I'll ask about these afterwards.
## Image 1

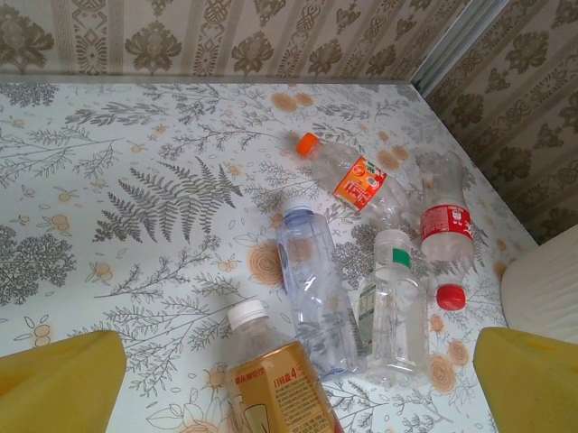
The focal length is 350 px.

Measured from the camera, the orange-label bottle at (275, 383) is 244 millimetres away.
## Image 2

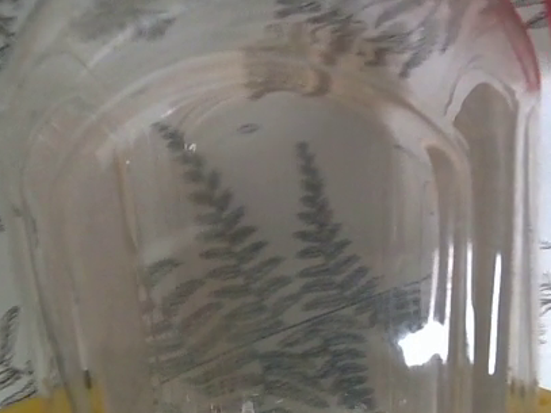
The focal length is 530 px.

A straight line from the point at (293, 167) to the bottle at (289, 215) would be 10 millimetres long.
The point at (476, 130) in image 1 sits 710 millimetres from the camera.
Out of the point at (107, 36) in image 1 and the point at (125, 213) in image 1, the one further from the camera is the point at (107, 36) in image 1.
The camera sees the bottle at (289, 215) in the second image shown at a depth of 105 millimetres.
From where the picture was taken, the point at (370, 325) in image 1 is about 330 millimetres away.
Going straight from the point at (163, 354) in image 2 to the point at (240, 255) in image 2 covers 27 millimetres.
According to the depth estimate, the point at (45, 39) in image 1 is 375 millimetres from the camera.
